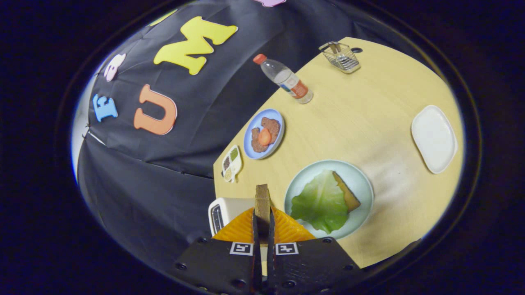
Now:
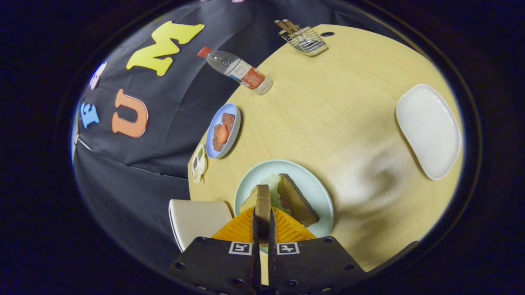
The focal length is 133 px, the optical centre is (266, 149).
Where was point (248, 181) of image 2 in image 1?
[299, 179]
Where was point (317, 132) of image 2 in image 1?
[357, 140]
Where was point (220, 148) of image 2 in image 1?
[261, 149]
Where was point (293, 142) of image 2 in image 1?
[338, 147]
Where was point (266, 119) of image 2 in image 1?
[311, 126]
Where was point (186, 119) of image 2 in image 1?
[217, 120]
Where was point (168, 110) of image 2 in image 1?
[198, 109]
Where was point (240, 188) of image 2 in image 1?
[291, 186]
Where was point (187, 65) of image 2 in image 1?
[222, 67]
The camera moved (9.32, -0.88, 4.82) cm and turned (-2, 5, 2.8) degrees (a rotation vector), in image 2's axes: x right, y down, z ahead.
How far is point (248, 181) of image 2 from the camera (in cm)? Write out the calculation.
Same point in image 1: (299, 179)
Lens distortion: too large to triangulate
Depth by eye ≈ 26.9 cm
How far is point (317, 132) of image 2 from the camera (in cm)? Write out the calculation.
Same point in image 1: (357, 140)
Lens distortion: too large to triangulate
Depth by eye ≈ 21.3 cm
